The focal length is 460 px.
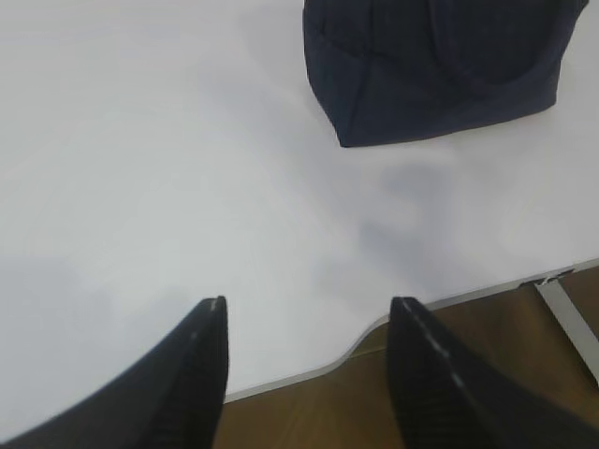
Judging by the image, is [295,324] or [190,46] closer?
[295,324]

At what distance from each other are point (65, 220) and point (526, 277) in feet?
1.241

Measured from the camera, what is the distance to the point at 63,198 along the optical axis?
39.3 cm

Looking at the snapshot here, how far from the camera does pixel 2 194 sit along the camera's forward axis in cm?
39.2

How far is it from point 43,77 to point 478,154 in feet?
1.506

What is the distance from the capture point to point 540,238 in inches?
15.70

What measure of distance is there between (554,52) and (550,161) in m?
0.116

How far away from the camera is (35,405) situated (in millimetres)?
291

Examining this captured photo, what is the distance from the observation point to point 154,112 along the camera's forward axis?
467 mm

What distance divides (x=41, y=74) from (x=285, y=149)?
0.915 feet

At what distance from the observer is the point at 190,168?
0.423 meters

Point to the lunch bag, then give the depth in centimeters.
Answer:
[434, 70], 37.0 centimeters

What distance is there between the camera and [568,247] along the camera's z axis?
394 millimetres

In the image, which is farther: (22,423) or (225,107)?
(225,107)

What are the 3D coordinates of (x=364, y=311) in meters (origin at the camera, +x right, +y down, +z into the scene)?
(0.047, 0.075, 0.344)

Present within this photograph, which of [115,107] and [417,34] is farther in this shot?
[115,107]

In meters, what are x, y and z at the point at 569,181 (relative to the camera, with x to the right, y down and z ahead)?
(0.255, -0.029, 0.443)

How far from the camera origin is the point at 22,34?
53.7 cm
